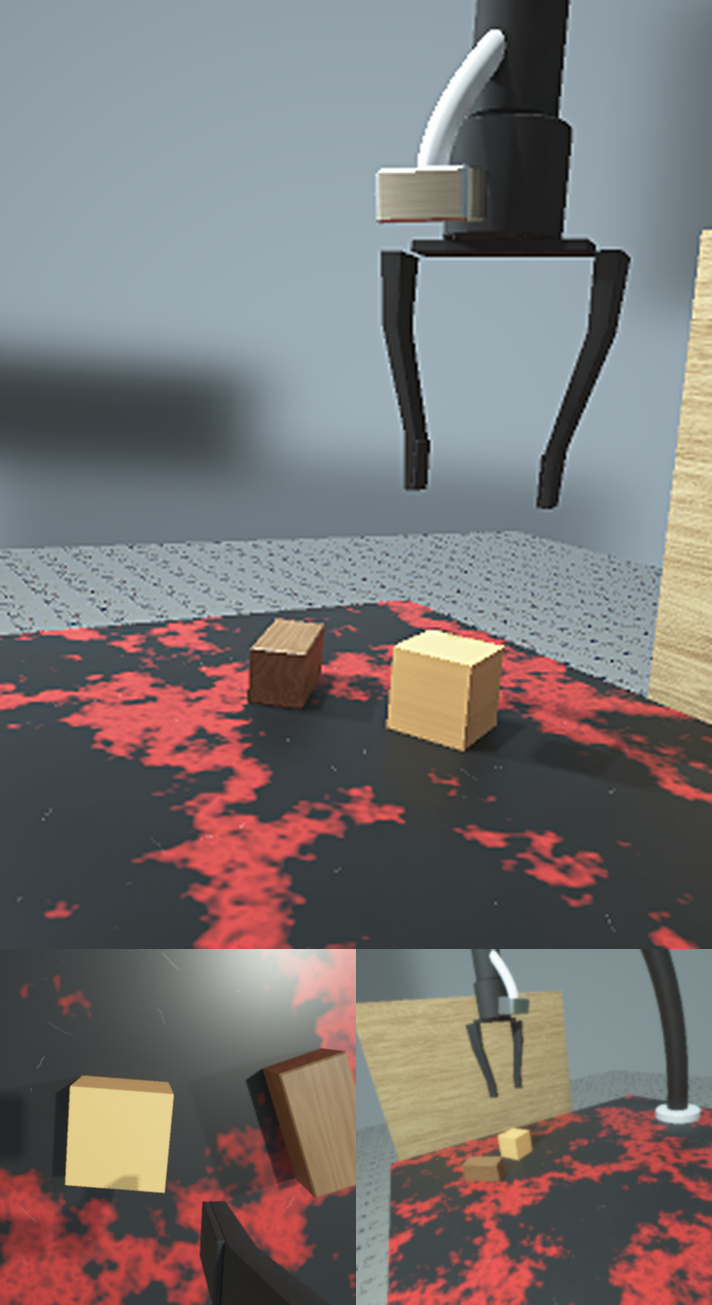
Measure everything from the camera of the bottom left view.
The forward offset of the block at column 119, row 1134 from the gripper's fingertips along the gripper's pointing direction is 8.0 centimeters.
